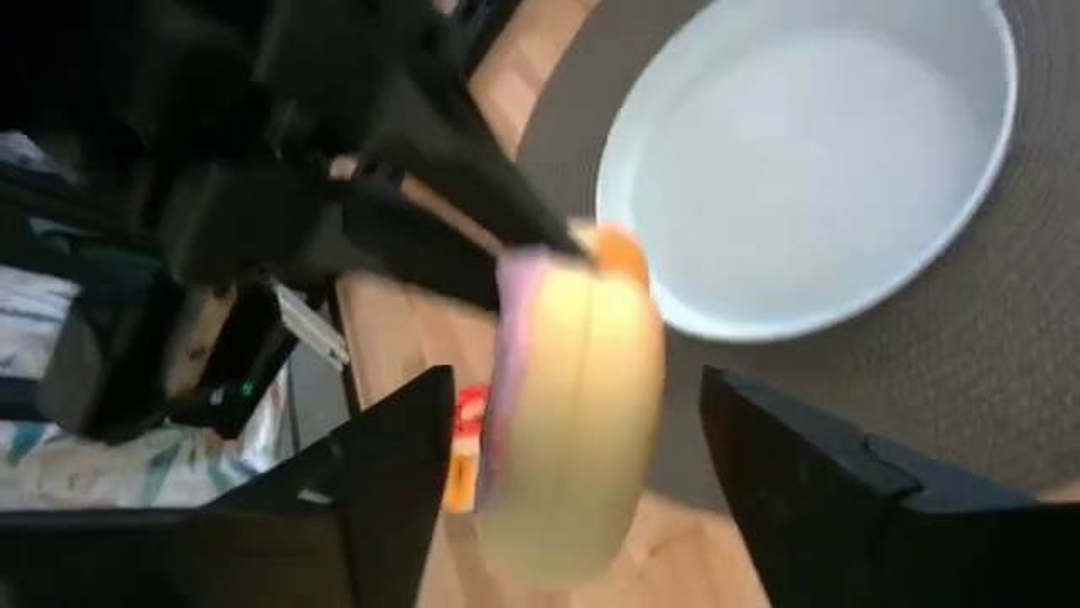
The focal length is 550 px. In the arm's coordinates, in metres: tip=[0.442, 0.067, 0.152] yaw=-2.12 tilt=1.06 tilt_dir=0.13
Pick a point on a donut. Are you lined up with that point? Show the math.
Donut: at (566, 406)
Spot straight below the gripper: (589, 394)
Gap right in the picture: about 0.010 m (measured in the arm's xy plane; from this camera angle, the point appears left of the landing spot)
Gap up in the picture: about -0.005 m
Picture right, in the arm's axes = (cos(yaw), sin(yaw)) = (cos(-2.12), sin(-2.12)) = (-0.522, -0.853)
Picture up, in the arm's axes = (-sin(yaw), cos(yaw)) = (0.853, -0.522)
Move = gap right * picture right + gap up * picture up = 0.010 * (-0.522, -0.853) + (-0.005) * (0.853, -0.522) = (-0.009, -0.006) m
New position = tip + move = (0.442, 0.067) + (-0.009, -0.006) = (0.433, 0.061) m
Distance to move = sqrt((-0.009)^2 + (-0.006)^2) = 0.011 m
Lined up (within 0.02 m)? 0.011 < 0.02, so yes
